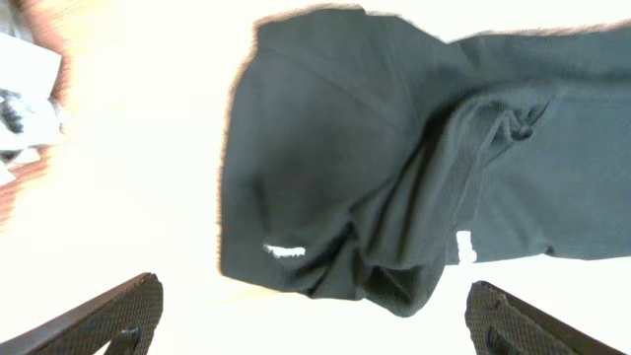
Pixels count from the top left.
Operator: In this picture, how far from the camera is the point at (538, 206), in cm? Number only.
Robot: 24.0
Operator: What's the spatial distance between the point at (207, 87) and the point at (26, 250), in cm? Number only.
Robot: 27.3
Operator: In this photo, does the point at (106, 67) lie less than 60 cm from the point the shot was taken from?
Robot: Yes.
